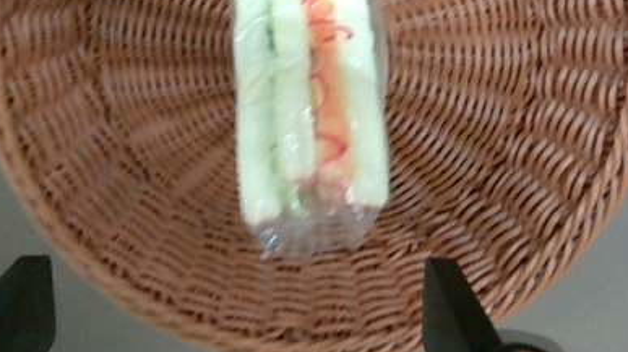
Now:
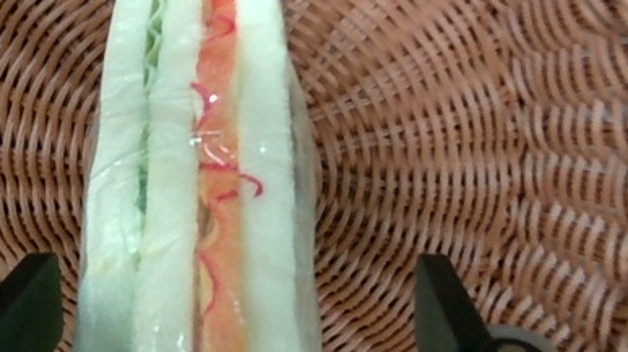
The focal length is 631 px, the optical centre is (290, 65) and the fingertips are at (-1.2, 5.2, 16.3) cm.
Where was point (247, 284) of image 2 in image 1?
[346, 88]
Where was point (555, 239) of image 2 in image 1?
[564, 93]
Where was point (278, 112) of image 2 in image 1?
out of view
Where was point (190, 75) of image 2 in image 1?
out of view
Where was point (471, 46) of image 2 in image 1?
out of view
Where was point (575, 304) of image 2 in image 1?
[577, 138]
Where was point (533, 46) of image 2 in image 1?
out of view
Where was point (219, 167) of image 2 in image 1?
[322, 22]
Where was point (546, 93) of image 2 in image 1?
out of view
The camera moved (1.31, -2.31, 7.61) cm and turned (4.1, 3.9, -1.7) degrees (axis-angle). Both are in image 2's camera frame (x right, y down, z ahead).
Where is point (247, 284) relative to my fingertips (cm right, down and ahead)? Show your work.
Match in image 1: (346, 88)
Lens distortion: small
Without the rotation = (346, 88) rotated by (-4.1, -3.9, 1.7) degrees = (302, 134)
Shift in y = 134 - 284 = -150 px
Pixels from centre = 134 - 65 = 69 px
Depth = (focal length * move down - pixels from centre * move ahead) / shift = (631 * (-2.31) - 69 * 7.61) / (-150) = (-1457.61 - 525.09) / (-150) = -1982.7 / (-150) = 13.2 cm
Right of the camera = (x - centre x) * depth / focal length = (247 - 290) * 13.2 / 631 = -0.9 cm
Down from the camera = (y - centre y) * depth / focal length = (284 - 65) * 13.2 / 631 = 4.6 cm
Offset = (right, down, depth) - fingertips = (-0.9, 4.6, 13.2) - (-1.2, 5.2, 16.3) = (0.3, -0.6, -3.1) cm
Would closing now pinch that exact spot? maybe
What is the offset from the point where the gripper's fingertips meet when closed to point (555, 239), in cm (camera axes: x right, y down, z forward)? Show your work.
Match in image 1: (564, 93)
Lens distortion: small
Without the rotation = (564, 93) rotated by (-4.1, -3.9, 1.7) degrees = (514, 144)
Shift in y = 144 - 239 = -95 px
Pixels from centre = 144 - 65 = 79 px
Depth = (focal length * move down - pixels from centre * move ahead) / shift = (631 * (-2.31) - 79 * 7.61) / (-95) = (-1457.61 - 601.19) / (-95) = -2058.8 / (-95) = 21.7 cm
Right of the camera = (x - centre x) * depth / focal length = (555 - 290) * 21.7 / 631 = 9.1 cm
Down from the camera = (y - centre y) * depth / focal length = (239 - 65) * 21.7 / 631 = 6.0 cm
Offset = (right, down, depth) - fingertips = (9.1, 6.0, 21.7) - (-1.2, 5.2, 16.3) = (10.3, 0.8, 5.4) cm
Would closing now pinch that exact spot? no
